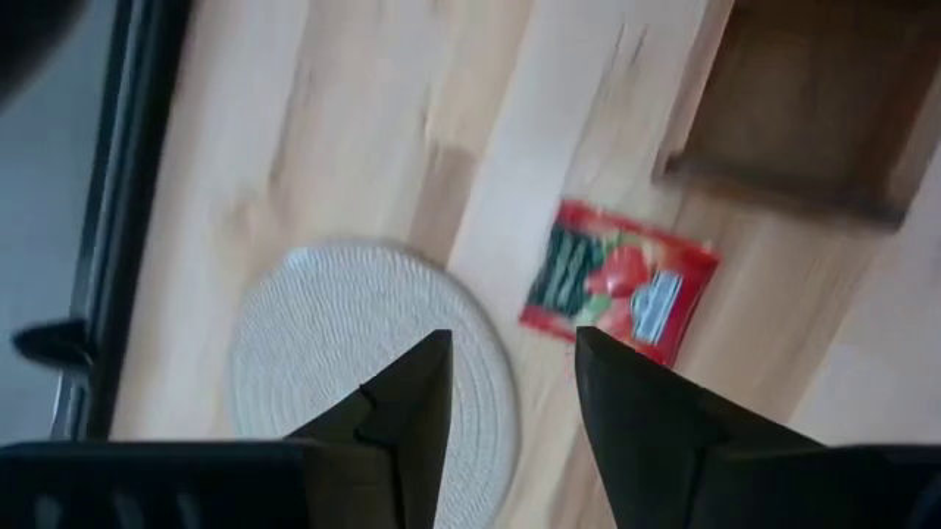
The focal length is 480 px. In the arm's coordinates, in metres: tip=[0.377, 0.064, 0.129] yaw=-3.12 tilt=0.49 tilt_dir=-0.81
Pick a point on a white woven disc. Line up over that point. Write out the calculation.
White woven disc: pixel (350, 300)
Where the gripper would land: (586, 310)
Offset right in the image ≈ -0.131 m
Offset up in the image ≈ 0.003 m
Image right, in the arm's axes = (cos(yaw), sin(yaw)) = (cos(-3.12), sin(-3.12)) = (-1.000, -0.022)
Image up, in the arm's axes = (-sin(yaw), cos(yaw)) = (0.022, -1.000)
Move = offset right · image right + offset up · image up = -0.131 · (-1.000, -0.022) + 0.003 · (0.022, -1.000) = (0.131, 0.000) m
New position = tip + move = (0.377, 0.064) + (0.131, 0.000) = (0.508, 0.064) m
Length of the move = √(0.131² + 0.000²) = 0.131 m
Lined up before moving (within 0.02 m)? 0.131 ≥ 0.02, so no
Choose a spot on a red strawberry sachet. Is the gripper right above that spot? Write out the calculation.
Red strawberry sachet: pixel (625, 276)
Where the gripper would land: (586, 310)
Offset right in the image ≈ 0.018 m
Offset up in the image ≈ 0.017 m
Image right, in the arm's axes = (cos(yaw), sin(yaw)) = (cos(-3.12), sin(-3.12)) = (-1.000, -0.022)
Image up, in the arm's axes = (-sin(yaw), cos(yaw)) = (0.022, -1.000)
Move = offset right · image right + offset up · image up = 0.018 · (-1.000, -0.022) + 0.017 · (0.022, -1.000) = (-0.018, -0.017) m
New position = tip + move = (0.377, 0.064) + (-0.018, -0.017) = (0.359, 0.047) m
Length of the move = √((-0.018)² + (-0.017)²) = 0.025 m
Lined up (within 0.02 m)? 0.025 ≥ 0.02, so no
